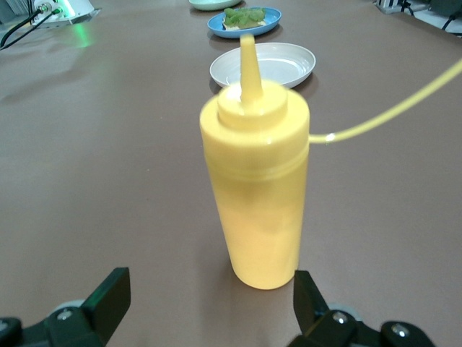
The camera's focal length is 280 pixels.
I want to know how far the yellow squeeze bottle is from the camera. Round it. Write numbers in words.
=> fourteen centimetres
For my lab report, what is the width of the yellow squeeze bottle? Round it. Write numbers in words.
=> six centimetres
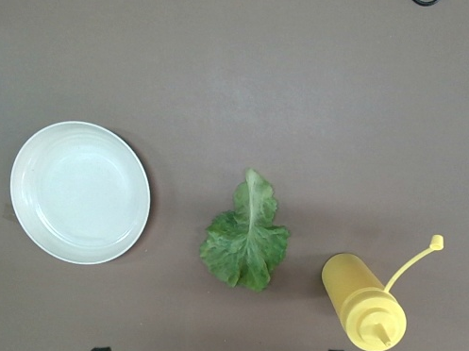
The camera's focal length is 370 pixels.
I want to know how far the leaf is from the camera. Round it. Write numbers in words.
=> fifty-two centimetres
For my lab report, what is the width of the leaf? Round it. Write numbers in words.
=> eleven centimetres
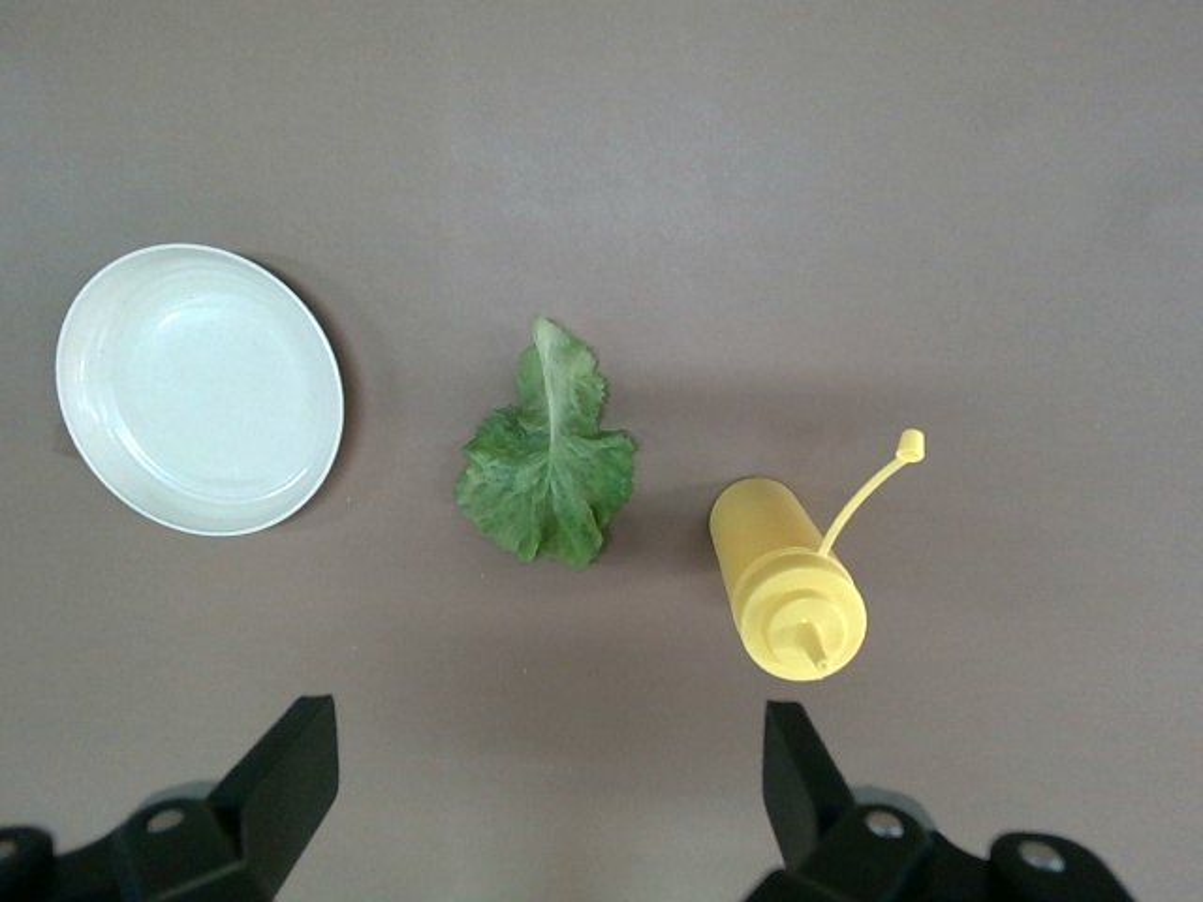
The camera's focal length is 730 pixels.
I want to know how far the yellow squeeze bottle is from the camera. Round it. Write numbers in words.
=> thirty-four centimetres
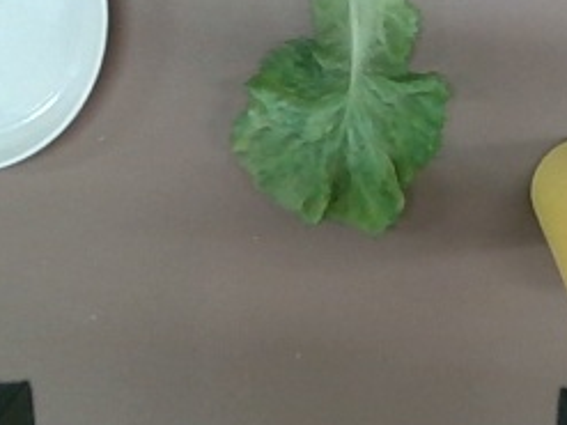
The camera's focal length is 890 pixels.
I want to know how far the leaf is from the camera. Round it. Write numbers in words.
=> fifty-one centimetres
